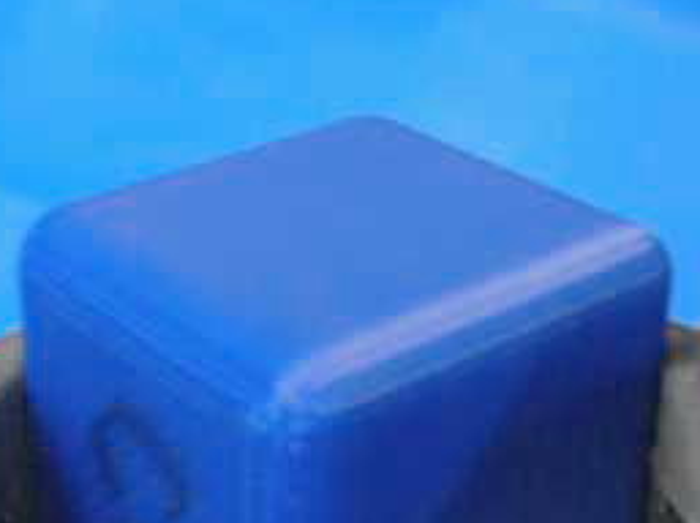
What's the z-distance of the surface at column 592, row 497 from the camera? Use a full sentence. From the viewpoint of this photo, the surface at column 592, row 497 is 0.144 m away.
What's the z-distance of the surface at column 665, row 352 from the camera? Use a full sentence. From the viewpoint of this photo, the surface at column 665, row 352 is 0.137 m away.
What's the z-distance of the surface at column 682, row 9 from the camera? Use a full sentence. From the viewpoint of this photo, the surface at column 682, row 9 is 0.686 m away.
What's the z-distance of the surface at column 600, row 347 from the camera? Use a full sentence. From the viewpoint of this photo, the surface at column 600, row 347 is 0.137 m away.
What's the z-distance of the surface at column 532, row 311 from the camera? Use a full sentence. From the viewpoint of this photo, the surface at column 532, row 311 is 0.132 m away.
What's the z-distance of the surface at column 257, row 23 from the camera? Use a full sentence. From the viewpoint of this photo, the surface at column 257, row 23 is 0.611 m away.
